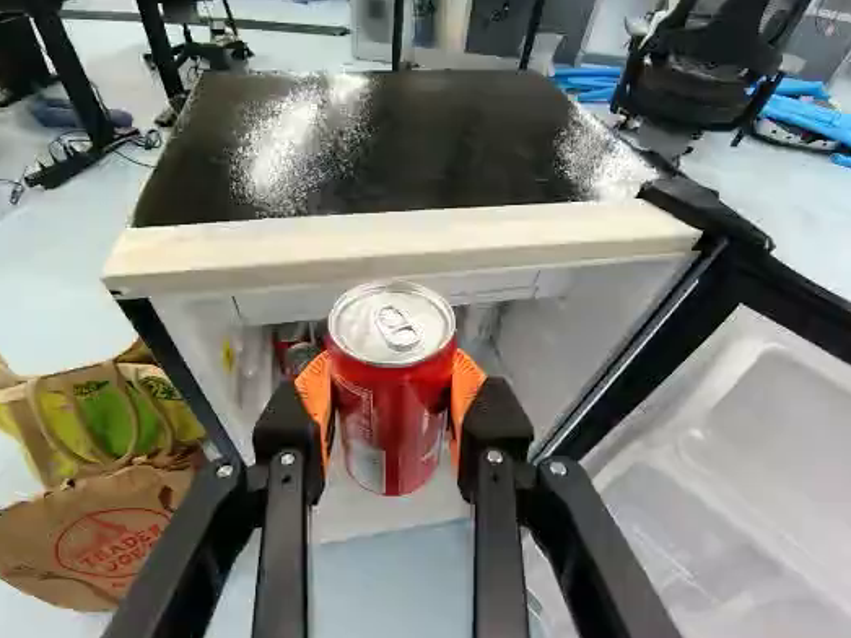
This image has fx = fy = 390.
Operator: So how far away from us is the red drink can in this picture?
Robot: about 0.159 meters
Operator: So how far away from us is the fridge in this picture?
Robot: about 0.388 meters
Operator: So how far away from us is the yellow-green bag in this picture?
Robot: about 0.836 meters
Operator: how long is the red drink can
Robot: about 0.109 meters
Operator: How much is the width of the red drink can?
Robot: about 0.047 meters
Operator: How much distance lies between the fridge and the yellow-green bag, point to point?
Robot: about 0.883 meters
